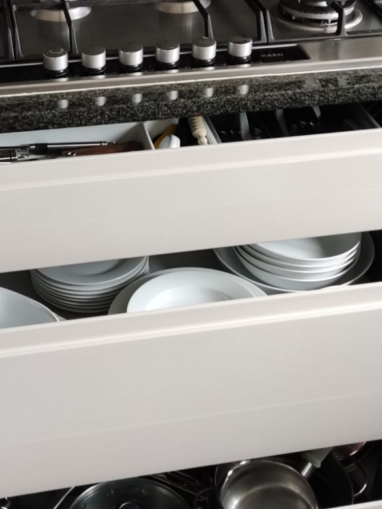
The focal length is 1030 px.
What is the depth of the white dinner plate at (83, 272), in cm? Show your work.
Edges: (33, 273), (147, 262)
Physical size ≈ 16.5 cm
Size in the image = √((147 − 33)² + (273 − 262)²) = 115 px
Distance = focal length × physical size / size in the image = 1030 × 16.5 / 115 = 147.8 cm
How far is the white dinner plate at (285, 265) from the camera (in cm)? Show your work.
Edges: (223, 267), (374, 250)
Physical size ≈ 22.3 cm
Size in the image = √((374 − 223)² + (267 − 250)²) = 152 px
Distance = focal length × physical size / size in the image = 1030 × 22.3 / 152 = 151.1 cm
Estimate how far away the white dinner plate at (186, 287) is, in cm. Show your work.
Edges: (126, 307), (264, 292)
Physical size ≈ 20.0 cm
Size in the image = √((264 − 126)² + (307 − 292)²) = 139 px
Distance = focal length × physical size / size in the image = 1030 × 20.0 / 139 = 148.2 cm
